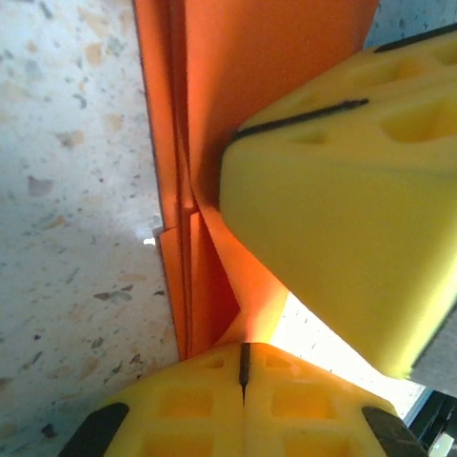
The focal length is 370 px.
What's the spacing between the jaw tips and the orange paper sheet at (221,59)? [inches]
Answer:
2.8 inches
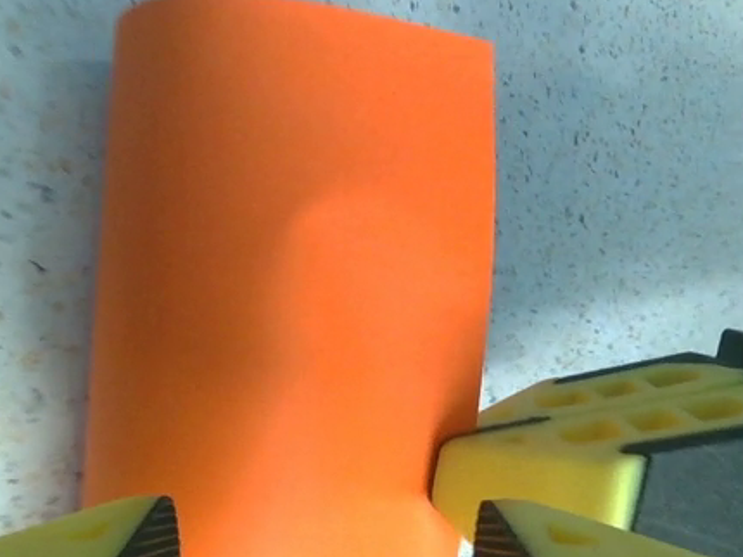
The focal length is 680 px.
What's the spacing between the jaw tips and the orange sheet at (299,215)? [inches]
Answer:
2.1 inches
